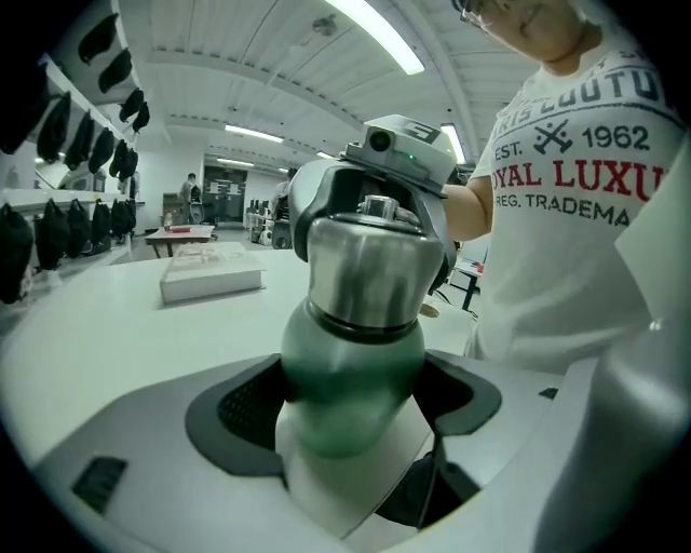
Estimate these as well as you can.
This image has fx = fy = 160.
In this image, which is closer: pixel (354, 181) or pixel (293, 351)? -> pixel (293, 351)
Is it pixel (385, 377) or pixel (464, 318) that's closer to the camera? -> pixel (385, 377)
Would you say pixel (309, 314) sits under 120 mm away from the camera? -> yep
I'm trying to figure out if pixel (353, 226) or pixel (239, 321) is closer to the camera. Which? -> pixel (353, 226)
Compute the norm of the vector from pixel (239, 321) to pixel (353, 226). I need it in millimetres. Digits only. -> 204
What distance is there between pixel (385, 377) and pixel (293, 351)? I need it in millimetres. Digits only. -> 50
